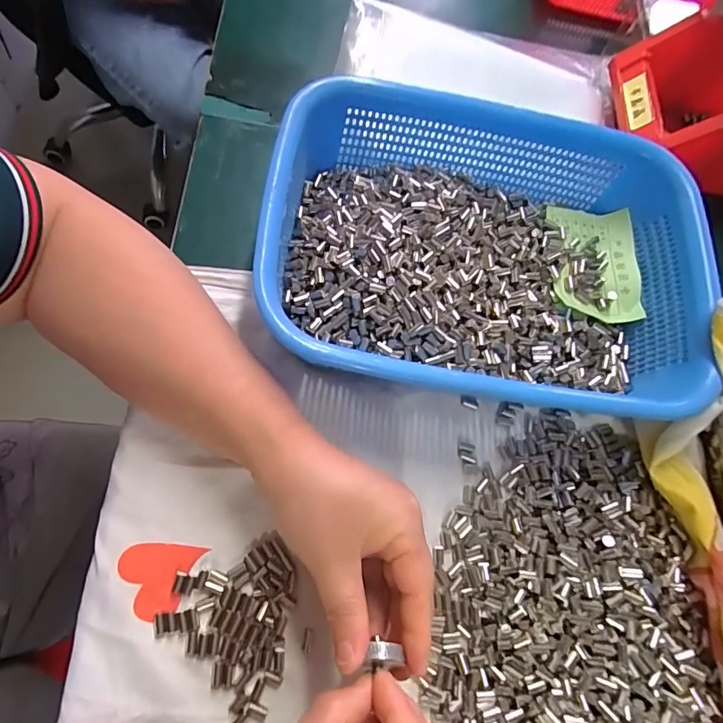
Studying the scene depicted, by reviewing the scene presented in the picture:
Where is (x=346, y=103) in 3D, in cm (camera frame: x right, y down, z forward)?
(-1.2, -17.6, 31.9)

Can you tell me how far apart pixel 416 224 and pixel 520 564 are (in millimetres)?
230

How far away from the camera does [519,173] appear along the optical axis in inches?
14.53

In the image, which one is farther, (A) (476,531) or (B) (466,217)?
(B) (466,217)

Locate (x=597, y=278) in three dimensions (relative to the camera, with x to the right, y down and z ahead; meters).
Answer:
(0.172, -0.061, 0.358)

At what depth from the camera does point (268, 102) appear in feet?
1.25

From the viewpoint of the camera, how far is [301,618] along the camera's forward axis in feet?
0.85

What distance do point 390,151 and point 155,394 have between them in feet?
0.81

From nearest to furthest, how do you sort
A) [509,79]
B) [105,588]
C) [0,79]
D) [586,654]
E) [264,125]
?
[105,588]
[586,654]
[264,125]
[509,79]
[0,79]

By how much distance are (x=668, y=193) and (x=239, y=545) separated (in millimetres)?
369

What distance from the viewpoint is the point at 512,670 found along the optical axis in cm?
26.7

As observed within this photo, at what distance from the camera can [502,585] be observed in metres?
0.29

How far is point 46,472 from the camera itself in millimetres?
375

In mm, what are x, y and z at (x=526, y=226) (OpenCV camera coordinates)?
(121, -101, 358)

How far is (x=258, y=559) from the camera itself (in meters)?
0.26

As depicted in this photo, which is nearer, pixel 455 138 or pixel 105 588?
pixel 105 588

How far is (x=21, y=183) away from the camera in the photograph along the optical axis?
224 millimetres

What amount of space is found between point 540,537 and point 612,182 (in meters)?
0.27

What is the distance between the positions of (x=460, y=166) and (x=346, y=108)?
0.331ft

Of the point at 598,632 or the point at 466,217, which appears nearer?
the point at 598,632

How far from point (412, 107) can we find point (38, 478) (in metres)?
0.42

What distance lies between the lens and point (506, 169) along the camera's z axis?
36.7 centimetres

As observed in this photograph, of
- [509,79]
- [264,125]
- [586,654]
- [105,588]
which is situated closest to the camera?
[105,588]
